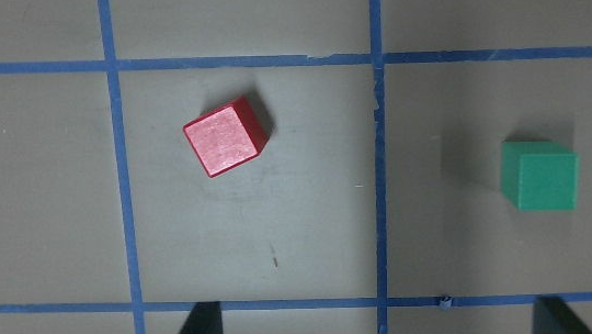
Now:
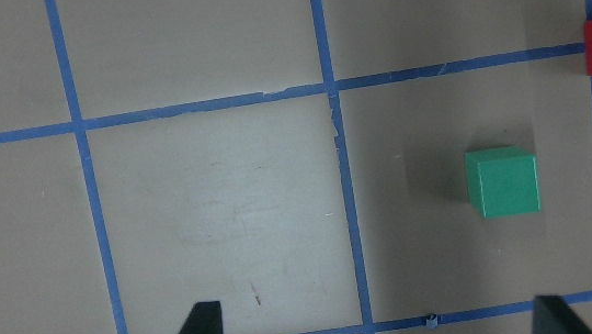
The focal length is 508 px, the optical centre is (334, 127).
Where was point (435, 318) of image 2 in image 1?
[449, 300]
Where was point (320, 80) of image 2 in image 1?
[367, 51]
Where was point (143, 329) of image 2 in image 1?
[155, 278]
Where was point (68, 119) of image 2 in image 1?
[101, 57]
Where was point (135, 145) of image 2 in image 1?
[169, 93]
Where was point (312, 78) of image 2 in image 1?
[360, 47]
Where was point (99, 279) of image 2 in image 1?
[116, 224]
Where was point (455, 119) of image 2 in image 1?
[498, 107]
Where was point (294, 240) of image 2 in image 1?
[319, 207]
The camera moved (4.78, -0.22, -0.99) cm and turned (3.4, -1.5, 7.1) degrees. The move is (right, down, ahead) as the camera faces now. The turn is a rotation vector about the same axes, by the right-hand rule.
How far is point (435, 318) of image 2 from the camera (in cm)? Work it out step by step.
Match in image 1: (449, 300)
Lens distortion: small
Without the rotation = (449, 300) rotated by (-3.4, 1.5, -7.1) degrees = (489, 319)
Shift in x = 489 - 435 = 54 px
Pixels from centre = 489 - 334 = 155 px
Depth = (focal length · move right - pixels from centre · move ahead) / shift = (508 · 4.78 - 155 · (-0.99)) / 54 = (2428.24 - (-153.45)) / 54 = 2581.69 / 54 = 47.8 cm
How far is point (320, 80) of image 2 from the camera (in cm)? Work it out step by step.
Match in image 1: (367, 51)
Lens distortion: small
Without the rotation = (367, 51) rotated by (-3.4, 1.5, -7.1) degrees = (372, 77)
Shift in x = 372 - 320 = 52 px
Pixels from centre = 372 - 334 = 38 px
Depth = (focal length · move right - pixels from centre · move ahead) / shift = (508 · 4.78 - 38 · (-0.99)) / 52 = (2428.24 - (-37.62)) / 52 = 2465.86 / 52 = 47.4 cm
